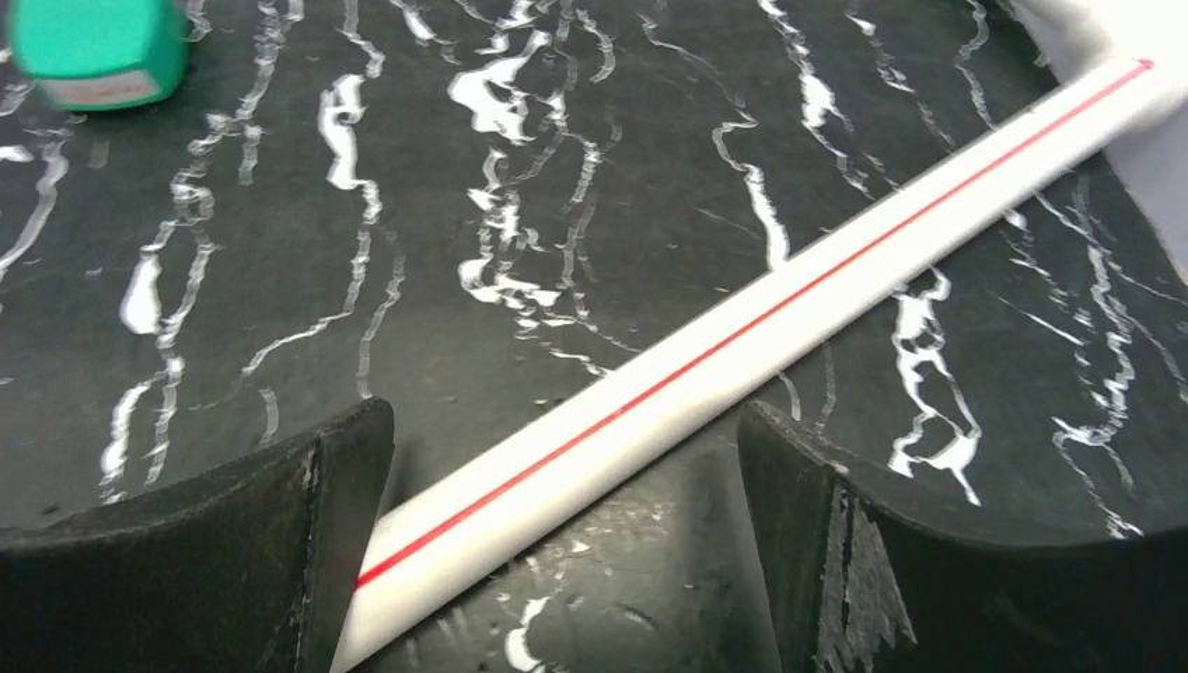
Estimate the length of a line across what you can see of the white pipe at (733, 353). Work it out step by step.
Physical span: about 2.5 cm
Endpoints: (706, 312), (756, 387)
Apparent span = sqrt((756 - 706)^2 + (387 - 312)^2) = 90 px
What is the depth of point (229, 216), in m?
0.193
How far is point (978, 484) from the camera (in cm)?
17.5
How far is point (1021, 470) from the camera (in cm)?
17.8
